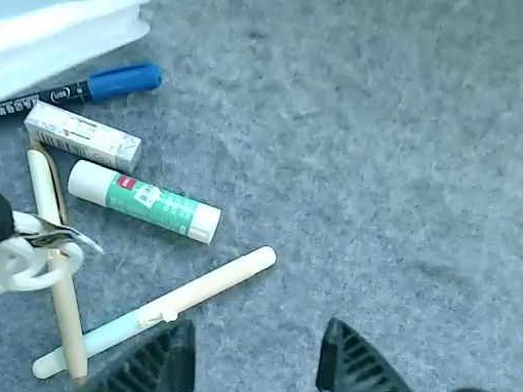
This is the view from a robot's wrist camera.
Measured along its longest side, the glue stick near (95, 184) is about 8 cm.
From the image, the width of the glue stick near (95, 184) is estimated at 2 cm.
